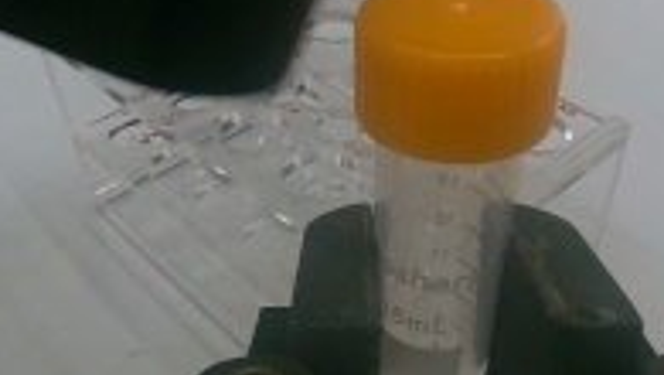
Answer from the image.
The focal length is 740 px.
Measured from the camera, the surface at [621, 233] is 250 mm away.
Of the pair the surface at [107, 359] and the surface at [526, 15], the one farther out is the surface at [107, 359].
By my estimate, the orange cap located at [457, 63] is 65 mm from the camera.
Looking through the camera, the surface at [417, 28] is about 69 mm away.
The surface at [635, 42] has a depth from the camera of 342 mm.
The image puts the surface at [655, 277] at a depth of 233 mm.
